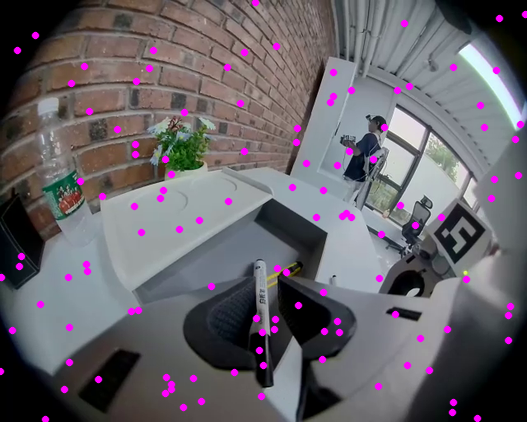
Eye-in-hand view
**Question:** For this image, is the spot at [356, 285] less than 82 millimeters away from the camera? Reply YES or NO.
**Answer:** NO

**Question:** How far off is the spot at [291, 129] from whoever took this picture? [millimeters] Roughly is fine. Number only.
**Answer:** 840

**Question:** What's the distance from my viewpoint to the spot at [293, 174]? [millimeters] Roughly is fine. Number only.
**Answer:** 1172

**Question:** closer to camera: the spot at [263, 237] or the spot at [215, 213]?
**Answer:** spot at [215, 213]

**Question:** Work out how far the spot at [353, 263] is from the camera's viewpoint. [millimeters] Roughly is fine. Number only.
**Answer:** 239

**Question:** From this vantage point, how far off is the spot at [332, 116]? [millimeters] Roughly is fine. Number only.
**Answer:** 797

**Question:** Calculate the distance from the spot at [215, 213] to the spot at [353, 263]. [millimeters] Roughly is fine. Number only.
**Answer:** 302

